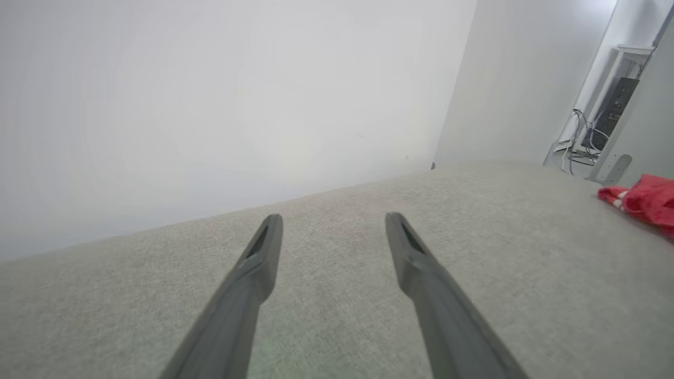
For this image, is the spot at (128, 295) less than 11 inches away from the camera? Format: JSON

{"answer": true}

For this image, is the spot at (317, 339) less than 10 inches away from the camera? Format: JSON

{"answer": true}

For this image, is the spot at (317, 340) less than 3 inches away from the camera? Format: JSON

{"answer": false}

For this image, is the spot at (268, 87) less than 35 inches away from the camera? Format: JSON

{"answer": true}

For this image, is the spot at (503, 257) less than 4 inches away from the camera? Format: JSON

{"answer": false}

For this image, is the spot at (73, 165) less than 7.5 inches away from the camera? Format: JSON

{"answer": false}

